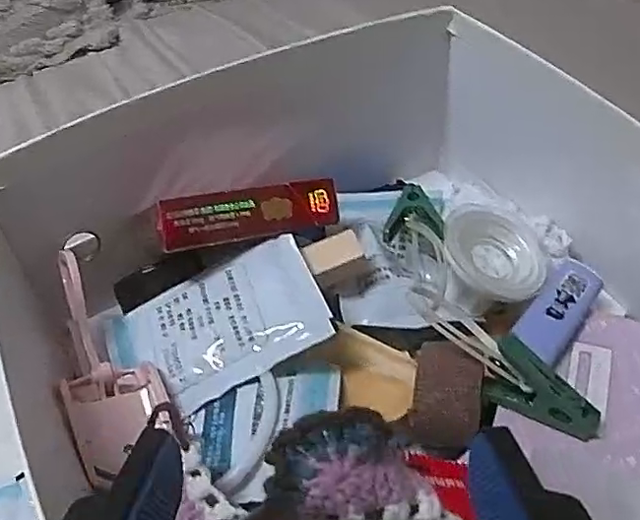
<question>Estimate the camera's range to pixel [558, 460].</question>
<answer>About 19.7cm.</answer>
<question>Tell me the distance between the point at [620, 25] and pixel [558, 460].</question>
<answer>About 53.8cm.</answer>
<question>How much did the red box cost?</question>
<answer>Can't tell from the photo</answer>
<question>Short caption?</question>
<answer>White box of assorted small items</answer>
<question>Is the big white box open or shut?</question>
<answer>Open</answer>
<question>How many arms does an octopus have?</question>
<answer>Eight</answer>
